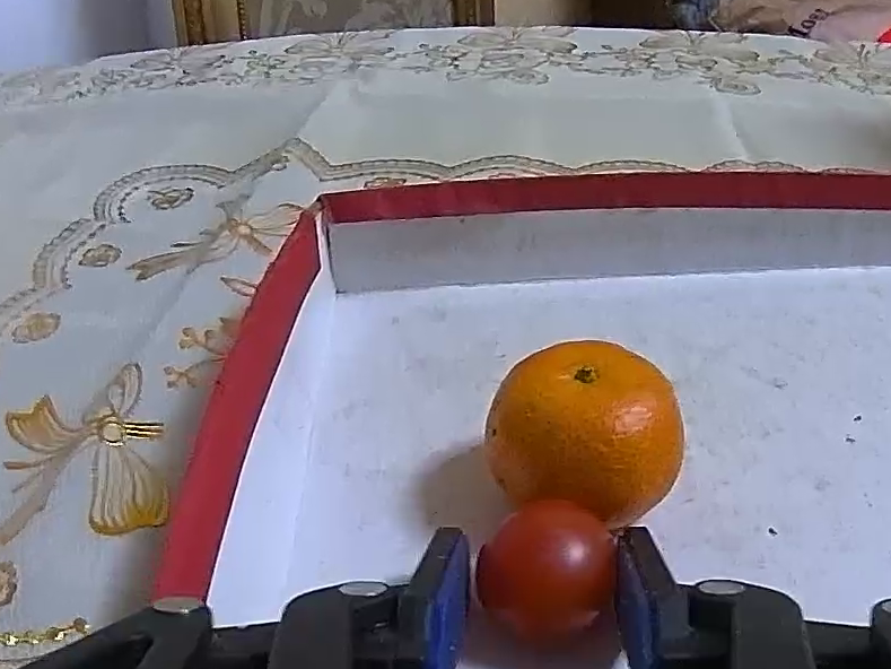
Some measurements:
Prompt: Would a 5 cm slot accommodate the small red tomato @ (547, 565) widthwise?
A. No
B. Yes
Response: B

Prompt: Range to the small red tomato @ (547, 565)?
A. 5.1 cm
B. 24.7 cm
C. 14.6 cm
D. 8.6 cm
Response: C

